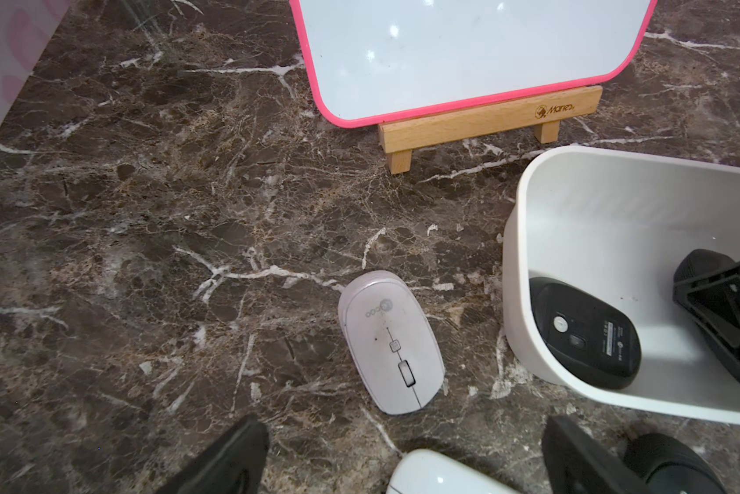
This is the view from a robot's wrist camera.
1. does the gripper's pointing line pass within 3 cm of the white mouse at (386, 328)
No.
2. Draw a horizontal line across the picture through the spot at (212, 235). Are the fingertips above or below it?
Below.
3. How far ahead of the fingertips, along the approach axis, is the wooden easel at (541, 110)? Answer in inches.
8.2 in.
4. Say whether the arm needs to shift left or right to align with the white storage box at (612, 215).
Right.
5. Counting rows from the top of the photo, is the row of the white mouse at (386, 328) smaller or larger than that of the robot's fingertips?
Smaller.
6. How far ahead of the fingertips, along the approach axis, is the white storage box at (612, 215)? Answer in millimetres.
191 mm.
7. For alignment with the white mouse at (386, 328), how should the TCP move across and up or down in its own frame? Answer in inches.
Left: 0.5 in, down: 1.6 in.
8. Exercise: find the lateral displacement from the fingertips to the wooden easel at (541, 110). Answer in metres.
Right: 0.113 m.
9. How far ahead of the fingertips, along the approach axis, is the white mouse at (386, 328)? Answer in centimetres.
9.8 cm.
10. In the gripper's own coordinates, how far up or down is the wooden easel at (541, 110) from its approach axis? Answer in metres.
Up: 0.083 m.
